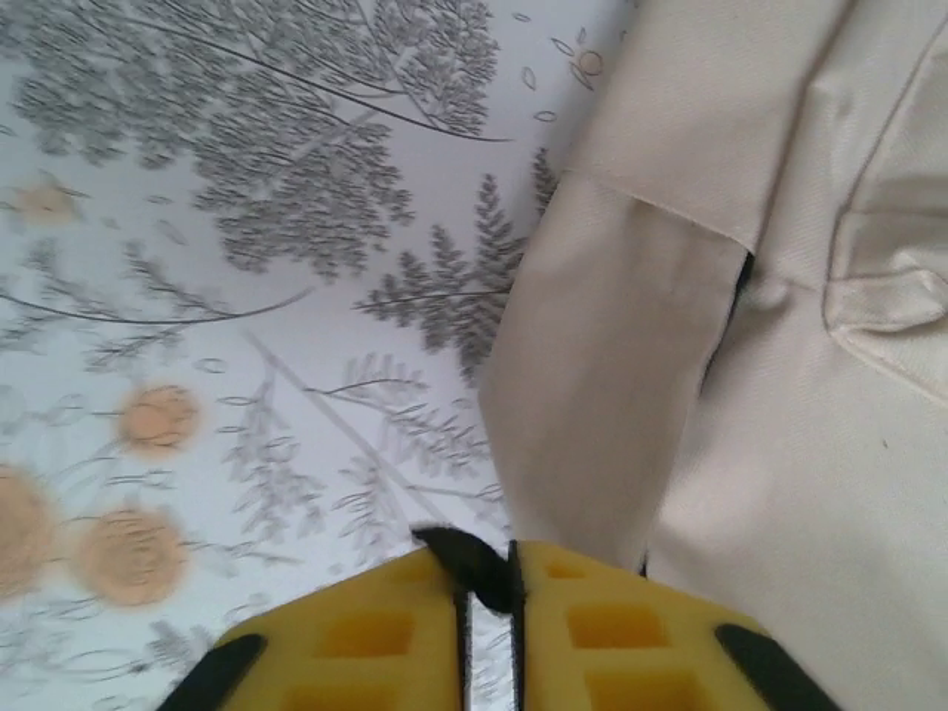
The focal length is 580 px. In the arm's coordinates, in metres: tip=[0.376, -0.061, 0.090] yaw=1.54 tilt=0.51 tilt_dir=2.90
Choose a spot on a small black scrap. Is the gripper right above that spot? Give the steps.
Small black scrap: at (471, 560)
Spot straight below the gripper: (458, 486)
Error right in the picture ≈ -0.004 m
Error up in the picture ≈ 0.006 m, ignoring height (the point only appears below the landing spot because of the viewpoint)
Picture right, in the arm's axes = (cos(yaw), sin(yaw)) = (cos(1.54), sin(1.54)) = (0.031, 1.000)
Picture up, in the arm's axes = (-sin(yaw), cos(yaw)) = (-1.000, 0.031)
Move = error right × picture right + error up × picture up = -0.004 × (0.031, 1.000) + 0.006 × (-1.000, 0.031) = (-0.006, -0.004) m
Goal = tip + move = (0.376, -0.061) + (-0.006, -0.004) = (0.370, -0.065) m
Length of the move = √((-0.006)² + (-0.004)²) = 0.007 m
Lined up (within 0.02 m)? 0.007 < 0.02, so yes
